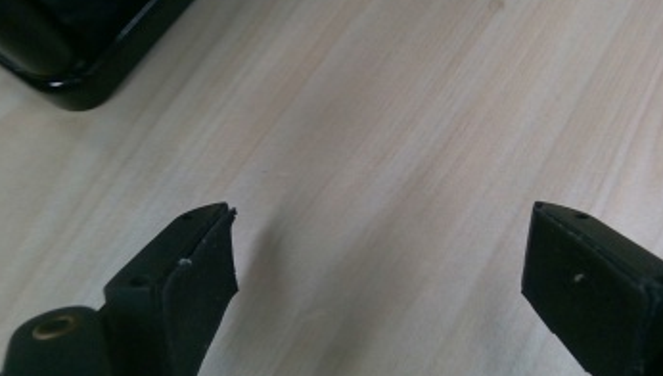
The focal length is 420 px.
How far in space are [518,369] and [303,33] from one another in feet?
0.427

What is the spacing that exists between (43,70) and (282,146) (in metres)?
0.069

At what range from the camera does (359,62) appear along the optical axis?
0.143 meters

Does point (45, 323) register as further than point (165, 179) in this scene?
No

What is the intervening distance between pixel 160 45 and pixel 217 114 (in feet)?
0.099

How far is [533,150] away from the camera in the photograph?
0.143 m

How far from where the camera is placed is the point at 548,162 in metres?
0.142

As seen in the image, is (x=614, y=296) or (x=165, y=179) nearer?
(x=614, y=296)

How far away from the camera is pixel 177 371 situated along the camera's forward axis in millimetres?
69

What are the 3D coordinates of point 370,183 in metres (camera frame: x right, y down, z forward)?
(0.013, -0.001, 0.135)

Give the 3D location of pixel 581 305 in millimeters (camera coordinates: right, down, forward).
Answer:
(48, 22, 77)

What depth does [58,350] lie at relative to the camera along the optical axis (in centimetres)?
5.6

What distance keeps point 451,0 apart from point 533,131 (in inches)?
2.18

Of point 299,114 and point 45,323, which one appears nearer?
point 45,323

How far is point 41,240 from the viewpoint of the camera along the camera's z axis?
0.124m

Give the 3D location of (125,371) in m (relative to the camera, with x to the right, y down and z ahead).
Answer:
(-0.033, 0.029, 0.066)

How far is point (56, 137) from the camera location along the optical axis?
0.130 meters

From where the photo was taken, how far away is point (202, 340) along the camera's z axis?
0.079m

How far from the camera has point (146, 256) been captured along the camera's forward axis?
7.3 centimetres

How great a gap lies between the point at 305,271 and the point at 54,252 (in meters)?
0.075

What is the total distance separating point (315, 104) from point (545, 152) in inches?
3.19
